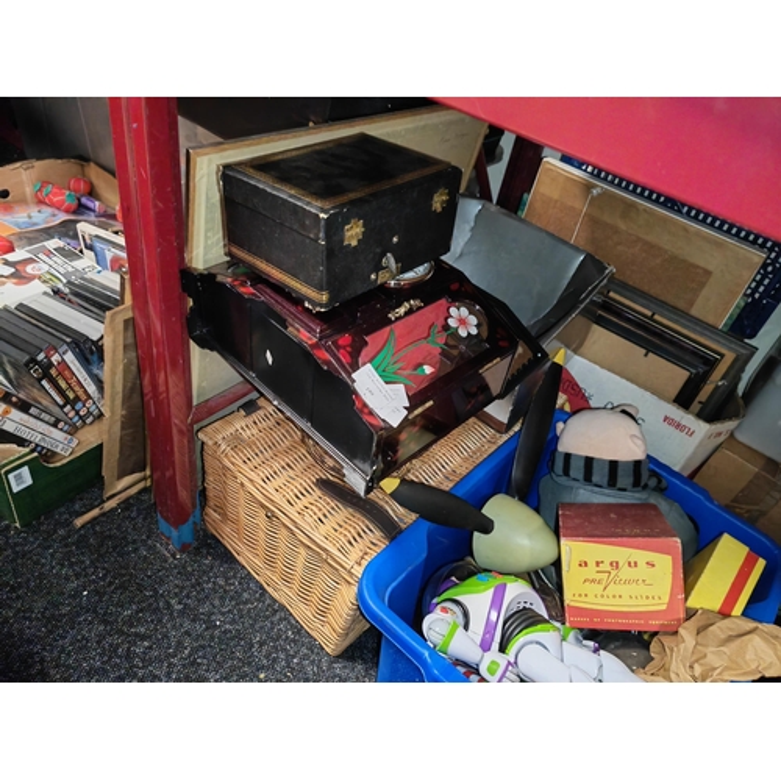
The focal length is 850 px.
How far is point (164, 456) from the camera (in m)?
1.08
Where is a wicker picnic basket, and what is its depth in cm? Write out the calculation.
Position in the image: (308, 517)
Opposite edges: (205, 511), (505, 439)
Apparent span = √((505 − 205)² + (511 − 439)²) = 309 px
Real span ≈ 38.3 cm
Depth = focal length × real span / apparent span = 850 × 38.3 / 309 = 105.4 cm
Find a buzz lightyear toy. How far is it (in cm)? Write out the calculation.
Position in the image: (511, 633)
Opposite edges: (425, 597), (642, 681)
Apparent span = √((642 − 425)² + (681 − 597)²) = 233 px
Real span ≈ 26.0 cm
Depth = focal length × real span / apparent span = 850 × 26.0 / 233 = 94.8 cm
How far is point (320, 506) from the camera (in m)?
1.00
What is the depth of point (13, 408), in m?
1.10
